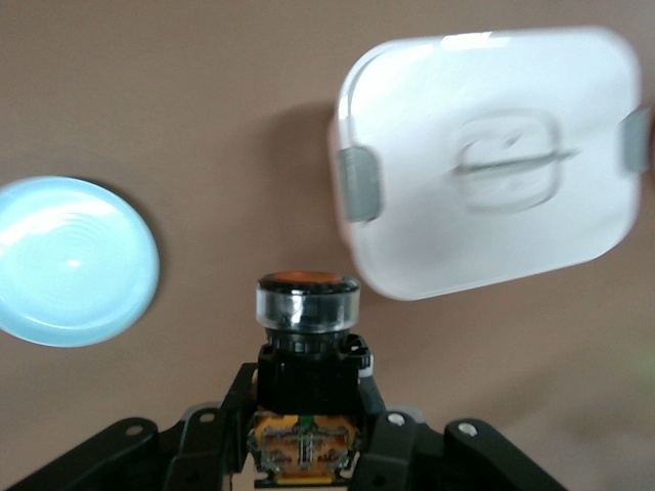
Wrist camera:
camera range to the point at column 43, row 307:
44 centimetres.
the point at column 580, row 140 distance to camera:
40 centimetres.
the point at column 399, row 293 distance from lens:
38 centimetres.
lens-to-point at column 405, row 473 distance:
9 centimetres.
